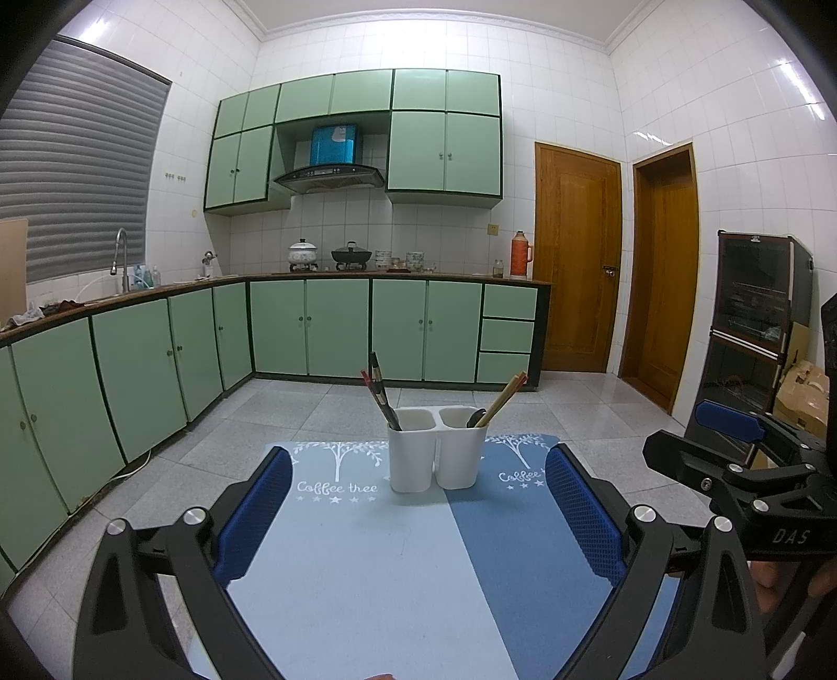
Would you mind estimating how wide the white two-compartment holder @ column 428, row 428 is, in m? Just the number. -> 0.142
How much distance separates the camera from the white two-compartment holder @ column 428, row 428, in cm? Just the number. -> 48.2
